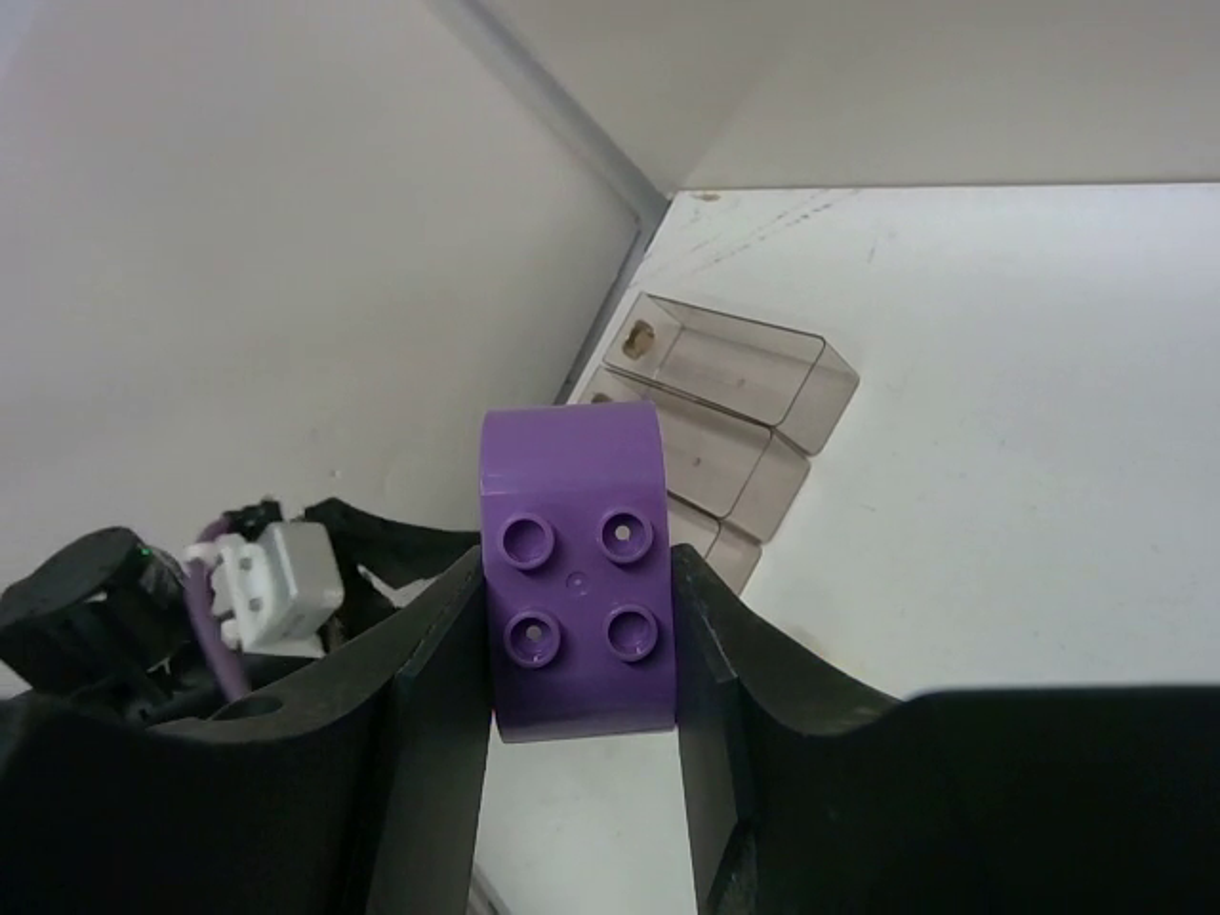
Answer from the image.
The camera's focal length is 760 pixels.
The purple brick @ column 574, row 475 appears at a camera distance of 5 in.
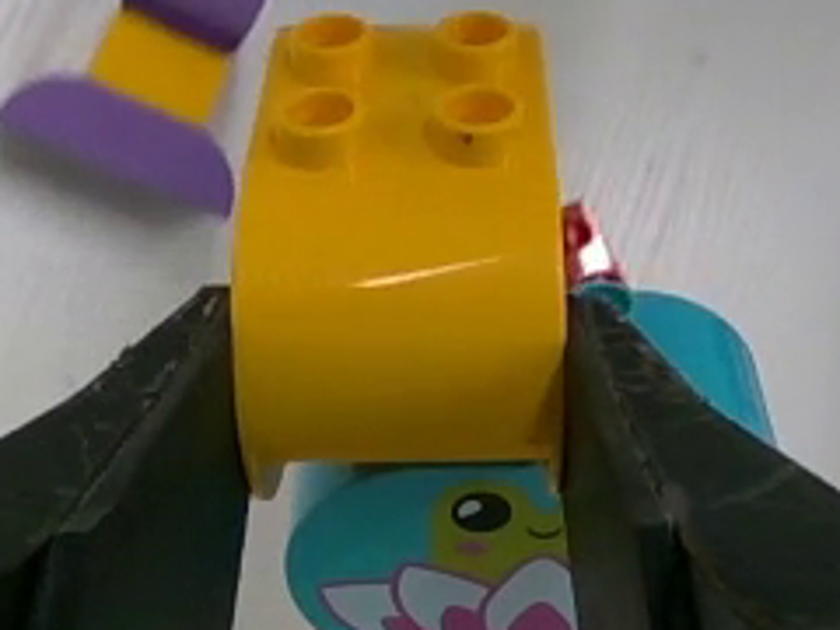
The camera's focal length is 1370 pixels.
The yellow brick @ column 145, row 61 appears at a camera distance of 14 in.
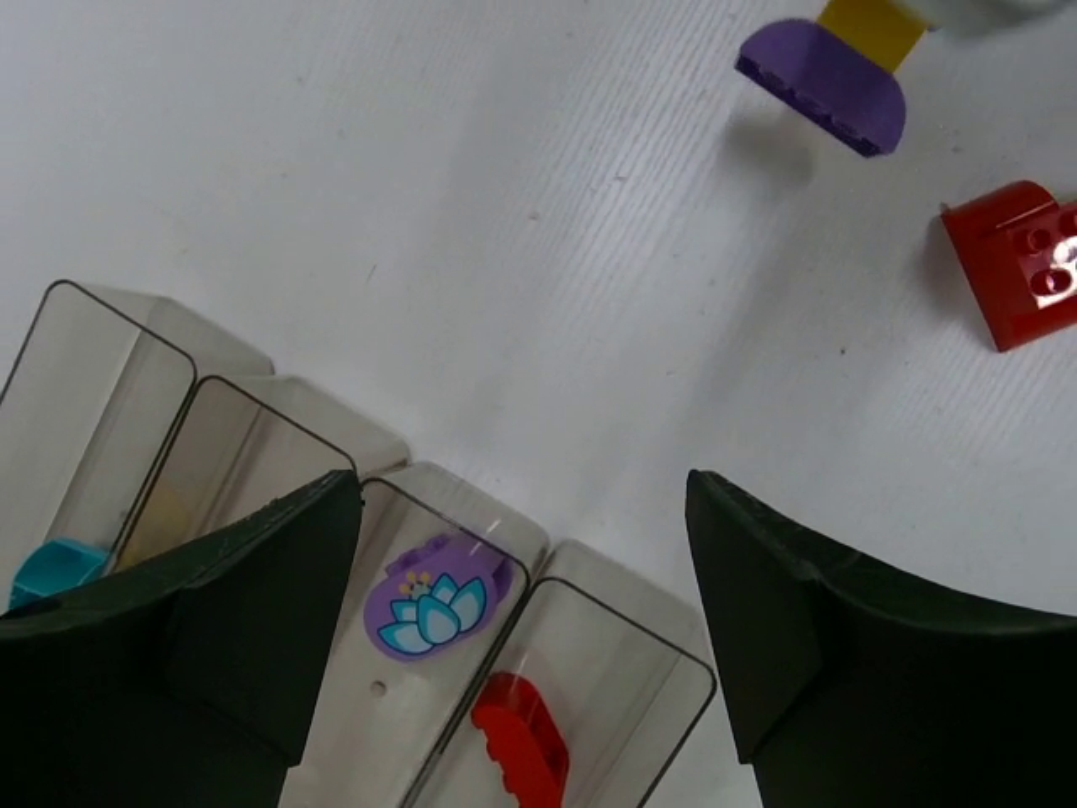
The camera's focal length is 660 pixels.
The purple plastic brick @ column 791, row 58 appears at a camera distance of 9 in.
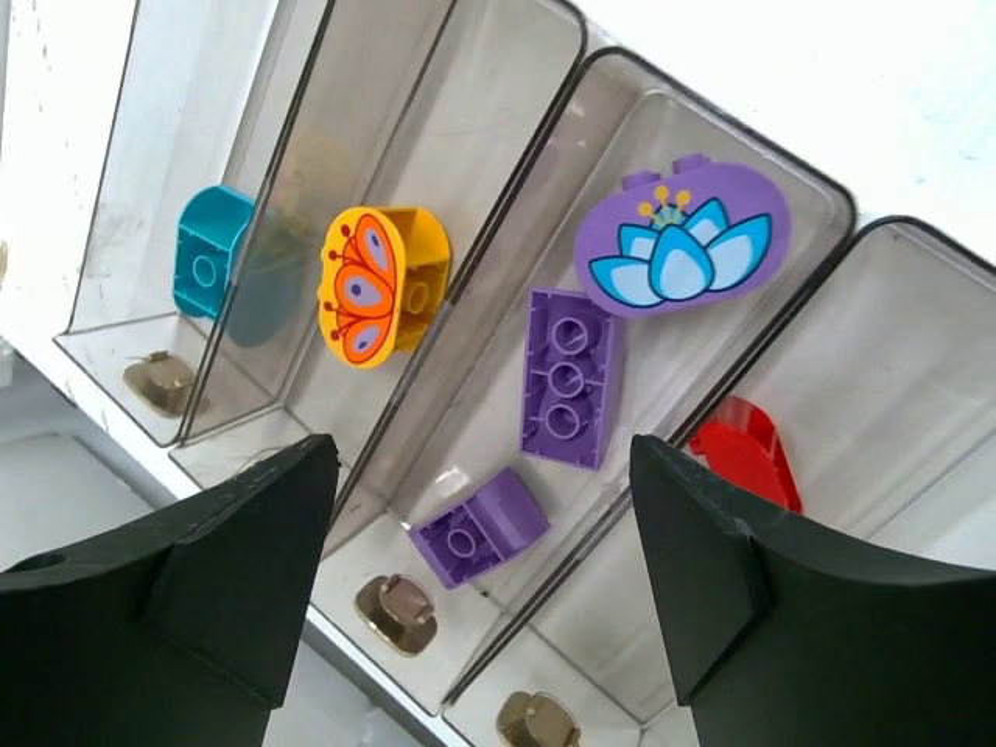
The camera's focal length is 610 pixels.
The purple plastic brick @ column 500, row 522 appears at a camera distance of 10 in.
